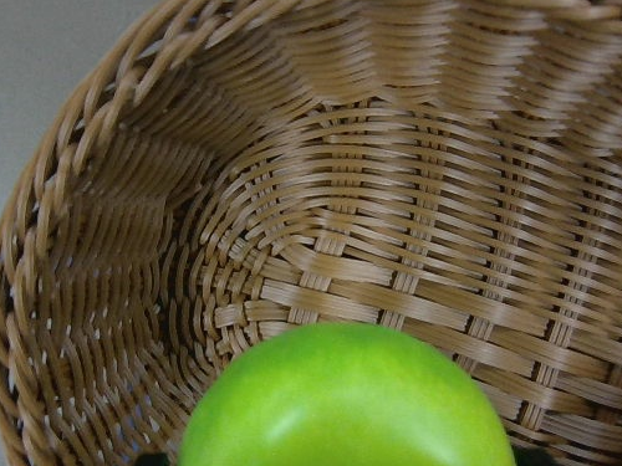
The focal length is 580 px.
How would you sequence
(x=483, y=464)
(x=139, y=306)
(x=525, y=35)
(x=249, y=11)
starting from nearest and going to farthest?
(x=483, y=464), (x=249, y=11), (x=525, y=35), (x=139, y=306)

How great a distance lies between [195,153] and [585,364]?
0.558 feet

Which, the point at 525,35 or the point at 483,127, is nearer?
the point at 525,35

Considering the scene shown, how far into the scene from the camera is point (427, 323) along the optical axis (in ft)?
0.739

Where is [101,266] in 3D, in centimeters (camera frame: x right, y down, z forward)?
(-6.9, 1.1, 19.0)

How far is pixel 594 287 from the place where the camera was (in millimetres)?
224

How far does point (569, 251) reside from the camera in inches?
8.90

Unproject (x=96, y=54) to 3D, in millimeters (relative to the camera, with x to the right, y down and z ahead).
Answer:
(-82, -68, 222)

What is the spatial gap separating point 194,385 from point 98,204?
8.7 centimetres

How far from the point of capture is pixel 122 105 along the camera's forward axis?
155mm

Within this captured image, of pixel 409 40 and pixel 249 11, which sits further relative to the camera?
pixel 409 40

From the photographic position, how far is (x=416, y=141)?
221mm

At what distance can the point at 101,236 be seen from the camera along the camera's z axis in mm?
184

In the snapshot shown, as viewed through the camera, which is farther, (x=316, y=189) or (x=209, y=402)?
(x=316, y=189)

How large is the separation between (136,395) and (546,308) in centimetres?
16.0

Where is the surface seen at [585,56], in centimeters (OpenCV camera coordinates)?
(8.2, -5.3, 17.8)

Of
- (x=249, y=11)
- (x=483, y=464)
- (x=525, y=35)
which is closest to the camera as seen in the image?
(x=483, y=464)

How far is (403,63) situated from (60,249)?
0.124 meters

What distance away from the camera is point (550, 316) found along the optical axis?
8.85 inches

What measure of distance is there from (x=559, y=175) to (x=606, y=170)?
0.059ft

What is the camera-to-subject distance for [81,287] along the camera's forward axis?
0.182 meters

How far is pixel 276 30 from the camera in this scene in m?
0.170

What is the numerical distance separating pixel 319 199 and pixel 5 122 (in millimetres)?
125
